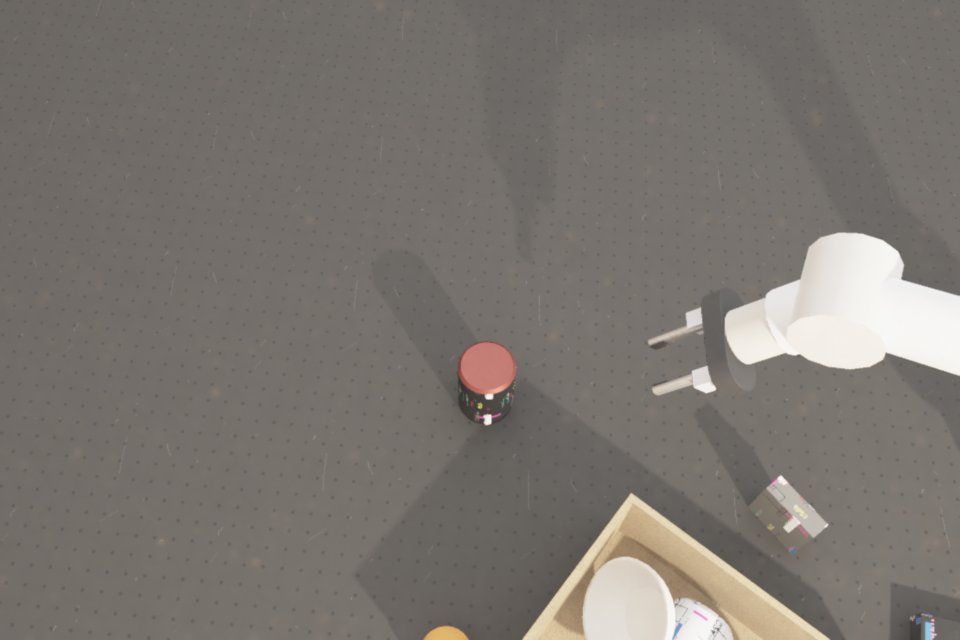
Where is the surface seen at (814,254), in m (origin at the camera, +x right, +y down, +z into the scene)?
(0.349, -0.068, 0.934)

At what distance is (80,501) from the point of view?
1.15 m

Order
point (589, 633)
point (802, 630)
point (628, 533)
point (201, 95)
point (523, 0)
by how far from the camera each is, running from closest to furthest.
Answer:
1. point (802, 630)
2. point (589, 633)
3. point (628, 533)
4. point (201, 95)
5. point (523, 0)

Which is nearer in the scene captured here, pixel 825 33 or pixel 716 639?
pixel 716 639

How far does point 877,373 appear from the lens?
125.1 centimetres

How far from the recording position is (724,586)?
1.04 meters

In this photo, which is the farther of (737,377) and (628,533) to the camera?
(628,533)

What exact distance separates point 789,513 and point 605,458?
0.783 ft

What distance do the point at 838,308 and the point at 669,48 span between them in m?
0.81

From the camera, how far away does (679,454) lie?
3.907ft

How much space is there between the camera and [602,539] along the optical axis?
1015 millimetres

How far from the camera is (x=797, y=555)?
112.9 cm

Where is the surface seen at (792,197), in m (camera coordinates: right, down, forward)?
(0.486, -0.190, 1.393)

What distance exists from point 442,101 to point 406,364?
0.48 meters

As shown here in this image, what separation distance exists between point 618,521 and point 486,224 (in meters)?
0.53

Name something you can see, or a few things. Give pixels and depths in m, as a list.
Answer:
- can (486, 382): 1.116 m

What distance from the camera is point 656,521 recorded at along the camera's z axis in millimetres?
1029

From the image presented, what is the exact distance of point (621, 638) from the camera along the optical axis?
3.412ft
